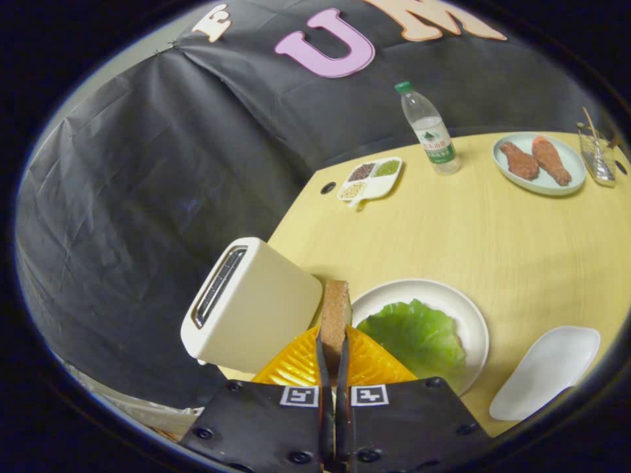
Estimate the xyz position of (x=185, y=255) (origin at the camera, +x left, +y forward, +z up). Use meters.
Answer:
(0.477, 0.683, -0.074)

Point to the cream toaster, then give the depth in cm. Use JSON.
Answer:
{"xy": [251, 306], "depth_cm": 25.8}

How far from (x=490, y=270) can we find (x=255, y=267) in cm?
30.5

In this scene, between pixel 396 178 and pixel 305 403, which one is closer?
pixel 305 403

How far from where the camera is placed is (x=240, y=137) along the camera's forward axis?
77.3 centimetres

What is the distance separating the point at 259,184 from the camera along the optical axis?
85.7cm

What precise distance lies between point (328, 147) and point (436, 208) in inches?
22.50

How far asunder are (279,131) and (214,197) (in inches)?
15.55

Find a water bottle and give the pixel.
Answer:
(430, 130)

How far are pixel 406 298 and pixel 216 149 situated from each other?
0.882m

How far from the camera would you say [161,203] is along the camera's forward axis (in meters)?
0.634

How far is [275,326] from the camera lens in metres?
0.278

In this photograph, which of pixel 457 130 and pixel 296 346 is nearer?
pixel 296 346

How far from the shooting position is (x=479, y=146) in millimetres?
348

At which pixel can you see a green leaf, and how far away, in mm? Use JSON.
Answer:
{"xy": [419, 335], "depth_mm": 193}

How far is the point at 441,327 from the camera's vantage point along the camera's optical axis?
0.183 metres

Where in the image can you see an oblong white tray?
[543,372]

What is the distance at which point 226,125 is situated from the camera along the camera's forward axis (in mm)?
733

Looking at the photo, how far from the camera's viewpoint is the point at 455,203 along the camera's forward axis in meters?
0.306

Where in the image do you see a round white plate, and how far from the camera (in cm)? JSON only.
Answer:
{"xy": [474, 322], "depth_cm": 16.9}

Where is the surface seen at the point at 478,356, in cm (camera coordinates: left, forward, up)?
(-16.2, 13.7, -13.9)

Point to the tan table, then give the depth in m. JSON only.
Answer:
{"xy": [500, 236], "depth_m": 0.216}

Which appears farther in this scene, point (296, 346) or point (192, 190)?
point (192, 190)
